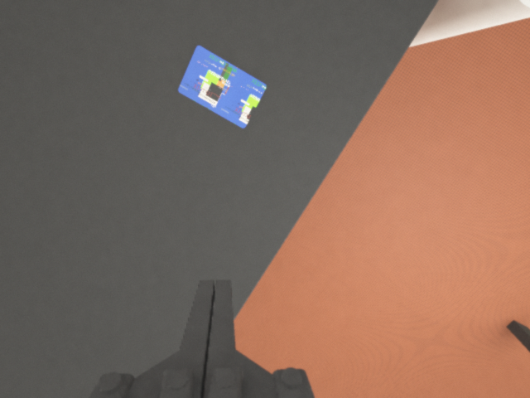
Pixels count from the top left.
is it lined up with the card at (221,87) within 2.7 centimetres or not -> No.
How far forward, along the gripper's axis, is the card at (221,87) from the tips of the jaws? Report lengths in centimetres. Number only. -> 28.0
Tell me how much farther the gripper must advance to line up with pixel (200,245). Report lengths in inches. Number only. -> 10.9
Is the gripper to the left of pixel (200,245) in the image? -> No.
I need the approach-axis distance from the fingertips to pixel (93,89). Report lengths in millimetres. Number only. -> 297
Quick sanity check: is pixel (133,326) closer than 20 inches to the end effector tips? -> Yes.
